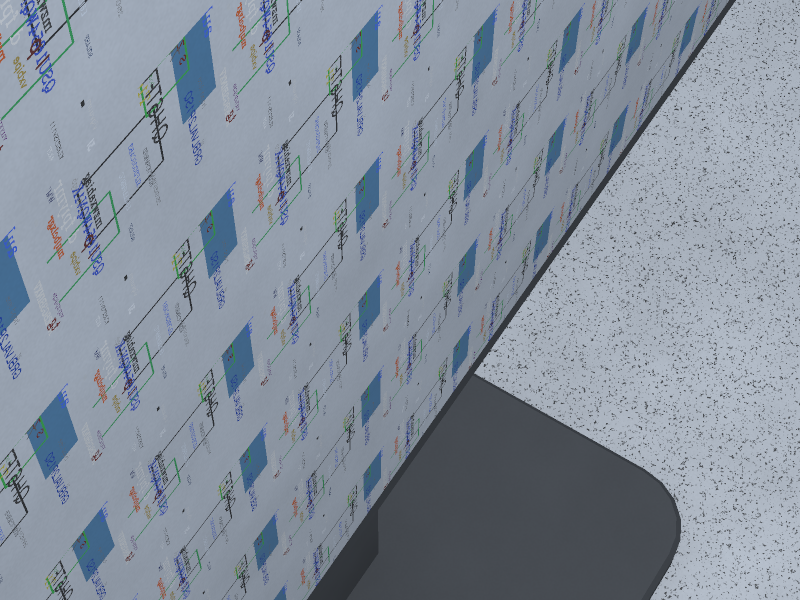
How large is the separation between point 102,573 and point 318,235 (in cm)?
8.6

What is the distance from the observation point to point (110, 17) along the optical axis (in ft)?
0.853

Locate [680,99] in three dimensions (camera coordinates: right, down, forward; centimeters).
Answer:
(12.0, -8.6, 75.6)

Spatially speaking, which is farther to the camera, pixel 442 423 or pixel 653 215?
pixel 653 215

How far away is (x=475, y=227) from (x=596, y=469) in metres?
0.187

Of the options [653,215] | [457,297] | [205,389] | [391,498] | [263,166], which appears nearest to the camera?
[263,166]

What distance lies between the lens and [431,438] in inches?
26.09

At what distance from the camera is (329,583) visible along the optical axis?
59.6cm

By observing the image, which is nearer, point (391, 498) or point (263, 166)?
point (263, 166)

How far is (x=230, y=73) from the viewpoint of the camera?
306mm

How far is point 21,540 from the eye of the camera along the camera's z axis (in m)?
0.325

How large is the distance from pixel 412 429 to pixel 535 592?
0.114 metres

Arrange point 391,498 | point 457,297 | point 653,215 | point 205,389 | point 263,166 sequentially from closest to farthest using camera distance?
1. point 263,166
2. point 205,389
3. point 457,297
4. point 391,498
5. point 653,215

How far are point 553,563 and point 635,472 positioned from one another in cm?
4.8

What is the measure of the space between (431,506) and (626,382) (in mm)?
96

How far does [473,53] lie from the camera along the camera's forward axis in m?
0.419

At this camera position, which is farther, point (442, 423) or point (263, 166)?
point (442, 423)

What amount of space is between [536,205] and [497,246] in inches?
1.02

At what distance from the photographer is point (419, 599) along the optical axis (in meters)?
0.631

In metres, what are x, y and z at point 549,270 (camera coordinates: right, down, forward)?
(0.060, -0.012, 0.712)

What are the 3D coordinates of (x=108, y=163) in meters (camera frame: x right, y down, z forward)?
(-0.047, -0.022, 0.282)

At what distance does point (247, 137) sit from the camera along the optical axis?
326 mm

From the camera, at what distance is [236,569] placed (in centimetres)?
45.5
